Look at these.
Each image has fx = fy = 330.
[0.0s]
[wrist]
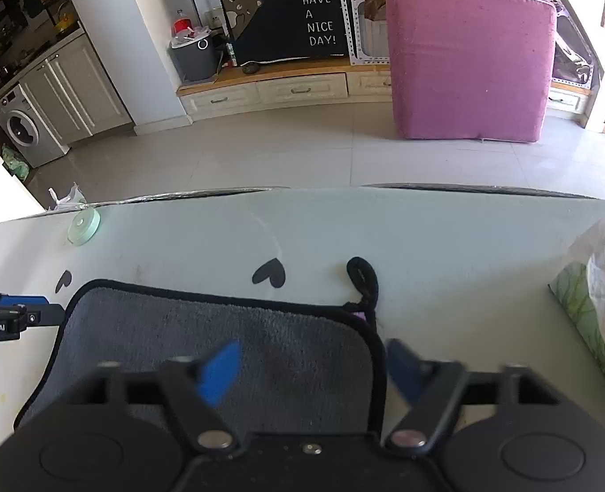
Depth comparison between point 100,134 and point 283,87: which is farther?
Point 100,134 lies farther out.

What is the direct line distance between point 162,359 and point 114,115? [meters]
Estimated: 2.27 meters.

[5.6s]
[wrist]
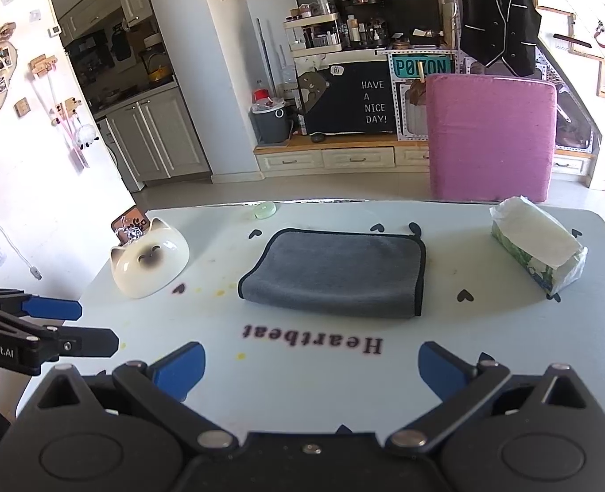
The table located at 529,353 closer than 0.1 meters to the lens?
No.

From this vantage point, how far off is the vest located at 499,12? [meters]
Roughly 1.13 meters from the viewpoint.

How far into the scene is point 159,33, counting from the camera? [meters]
Close to 1.81 meters.

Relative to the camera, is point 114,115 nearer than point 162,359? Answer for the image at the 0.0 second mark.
No.

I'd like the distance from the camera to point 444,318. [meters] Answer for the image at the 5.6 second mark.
It's 0.44 meters away.

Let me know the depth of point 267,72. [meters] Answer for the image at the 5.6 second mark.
Maybe 2.25 meters.

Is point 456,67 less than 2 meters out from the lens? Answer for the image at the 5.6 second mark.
Yes.

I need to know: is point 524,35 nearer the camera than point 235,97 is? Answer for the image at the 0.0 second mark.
Yes.

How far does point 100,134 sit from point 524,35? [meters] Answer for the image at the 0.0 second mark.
Straight line: 2.74 meters.

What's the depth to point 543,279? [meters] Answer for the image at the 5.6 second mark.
It's about 0.41 meters away.

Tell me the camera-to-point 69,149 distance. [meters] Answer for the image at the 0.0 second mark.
The camera is 2.23 meters from point 69,149.

